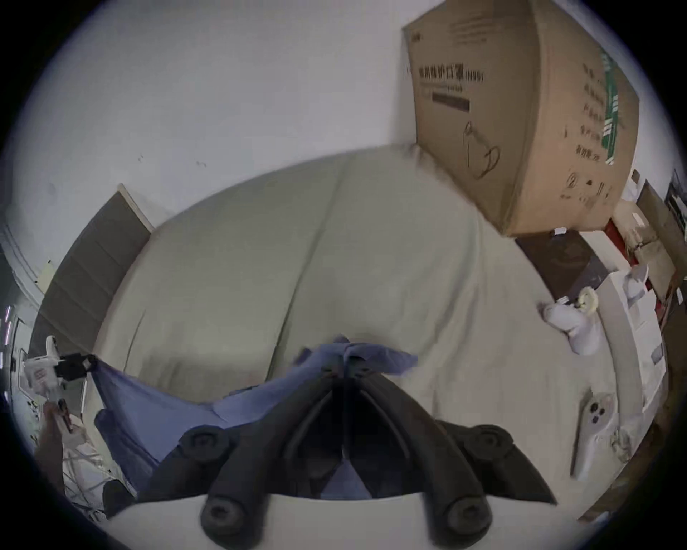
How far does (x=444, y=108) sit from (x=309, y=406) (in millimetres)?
659

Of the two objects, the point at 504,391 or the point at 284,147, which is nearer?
the point at 504,391

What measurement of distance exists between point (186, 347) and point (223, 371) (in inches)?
4.62

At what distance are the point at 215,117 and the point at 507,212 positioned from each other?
988 millimetres

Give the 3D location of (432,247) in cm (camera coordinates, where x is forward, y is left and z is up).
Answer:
(32.8, -15.4, 4.8)

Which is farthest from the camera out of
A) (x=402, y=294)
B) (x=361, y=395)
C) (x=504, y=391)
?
(x=402, y=294)

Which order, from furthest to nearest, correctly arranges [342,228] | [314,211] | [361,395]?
[314,211] → [342,228] → [361,395]

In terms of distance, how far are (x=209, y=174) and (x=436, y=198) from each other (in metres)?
0.927

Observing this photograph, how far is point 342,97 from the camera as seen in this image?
21.70 inches

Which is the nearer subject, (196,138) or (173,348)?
(173,348)

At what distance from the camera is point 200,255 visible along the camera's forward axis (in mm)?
473

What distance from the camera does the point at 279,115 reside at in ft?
1.926

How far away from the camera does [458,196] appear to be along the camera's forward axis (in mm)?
408

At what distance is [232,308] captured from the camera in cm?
33.2

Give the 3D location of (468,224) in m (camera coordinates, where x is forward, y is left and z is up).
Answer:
(0.346, -0.249, 0.101)

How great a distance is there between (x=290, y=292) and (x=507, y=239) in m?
0.417

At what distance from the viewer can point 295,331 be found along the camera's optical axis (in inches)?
11.11

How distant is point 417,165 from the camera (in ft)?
1.742

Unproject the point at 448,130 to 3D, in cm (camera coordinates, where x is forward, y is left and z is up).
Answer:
(41.7, -28.7, 39.7)

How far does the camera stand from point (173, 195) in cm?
76.1

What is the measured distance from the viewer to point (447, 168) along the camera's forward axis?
1.626ft

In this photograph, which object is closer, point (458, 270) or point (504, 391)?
point (504, 391)

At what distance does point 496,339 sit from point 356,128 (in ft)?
2.623
